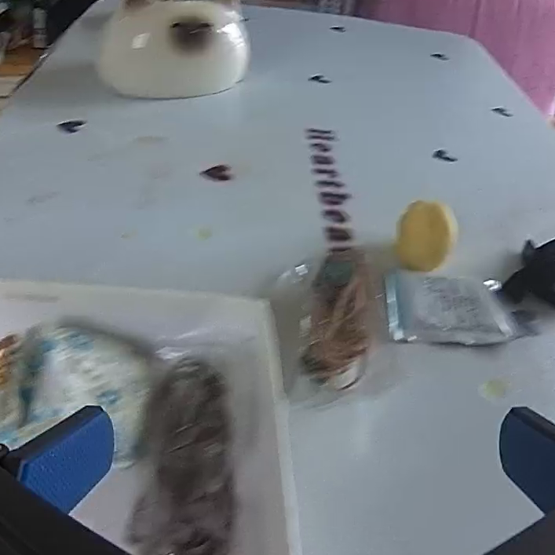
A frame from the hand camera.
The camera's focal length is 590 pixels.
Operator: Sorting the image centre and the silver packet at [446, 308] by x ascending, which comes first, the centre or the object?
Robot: The centre.
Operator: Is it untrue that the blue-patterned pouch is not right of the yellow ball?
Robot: No.
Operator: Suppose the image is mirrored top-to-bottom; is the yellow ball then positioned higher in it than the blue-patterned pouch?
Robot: No.
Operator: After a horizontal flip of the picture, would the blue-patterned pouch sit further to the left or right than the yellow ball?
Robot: Right.
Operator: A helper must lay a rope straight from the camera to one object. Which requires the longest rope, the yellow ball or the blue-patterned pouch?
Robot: The yellow ball.
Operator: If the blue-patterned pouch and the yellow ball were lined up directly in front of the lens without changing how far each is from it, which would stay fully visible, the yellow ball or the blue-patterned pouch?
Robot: The blue-patterned pouch.
